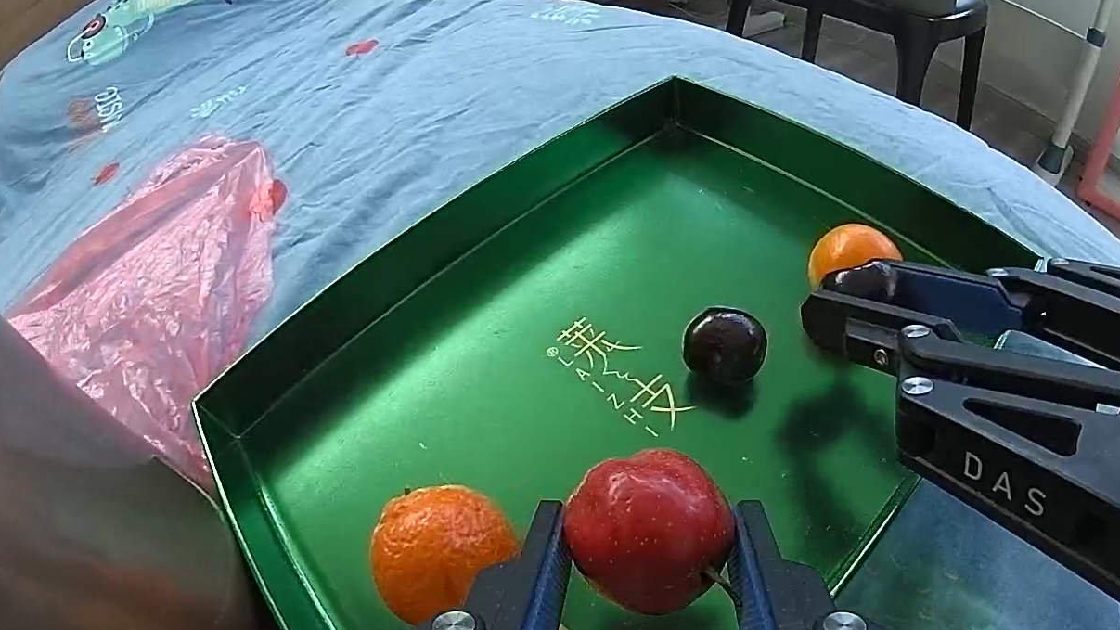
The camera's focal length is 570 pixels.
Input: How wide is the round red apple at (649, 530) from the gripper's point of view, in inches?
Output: About 1.2 inches
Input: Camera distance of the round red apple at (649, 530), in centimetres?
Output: About 10.0 centimetres
